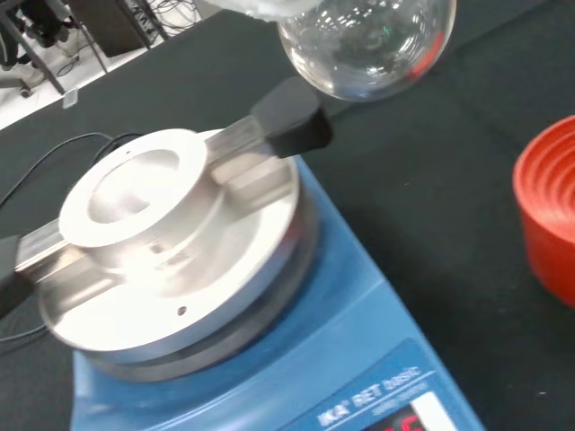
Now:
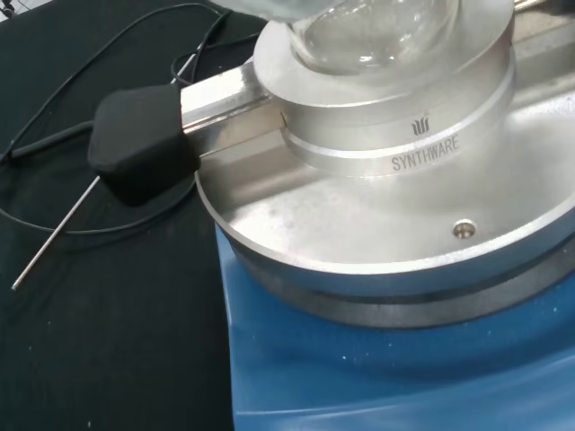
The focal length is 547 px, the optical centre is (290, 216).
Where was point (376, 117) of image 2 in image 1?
[126, 247]
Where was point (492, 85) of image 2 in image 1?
[201, 216]
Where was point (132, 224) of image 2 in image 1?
[38, 327]
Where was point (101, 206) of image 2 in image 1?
[16, 316]
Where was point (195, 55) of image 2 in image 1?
hidden
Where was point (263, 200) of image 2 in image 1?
[79, 305]
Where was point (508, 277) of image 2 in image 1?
[223, 334]
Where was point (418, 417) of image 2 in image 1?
out of view
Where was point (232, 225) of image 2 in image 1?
[55, 327]
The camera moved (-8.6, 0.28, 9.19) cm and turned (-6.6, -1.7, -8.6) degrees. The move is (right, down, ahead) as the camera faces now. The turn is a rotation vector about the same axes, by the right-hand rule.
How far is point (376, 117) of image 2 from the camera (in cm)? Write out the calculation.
Same point in image 1: (126, 247)
Lens distortion: small
With the camera's turn undone = (126, 247) rotated by (6.6, 1.7, 8.6) degrees = (145, 161)
Disparity in x = 145 - 376 = -231 px
Pixels from centre = 145 - 290 = -145 px
Depth = (focal length * move right - pixels from centre * move ahead) / disparity = (547 * (-8.6) - (-145) * 9.19) / (-231) = (-4704.2 - (-1332.55)) / (-231) = -3371.65 / (-231) = 14.6 cm
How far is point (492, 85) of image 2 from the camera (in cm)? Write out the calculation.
Same point in image 1: (201, 216)
Lens distortion: small
With the camera's turn undone = (201, 216) rotated by (6.6, 1.7, 8.6) degrees = (223, 141)
Disparity in x = 223 - 492 = -269 px
Pixels from centre = 223 - 290 = -67 px
Depth = (focal length * move right - pixels from centre * move ahead) / disparity = (547 * (-8.6) - (-67) * 9.19) / (-269) = (-4704.2 - (-615.73)) / (-269) = -4088.47 / (-269) = 15.2 cm
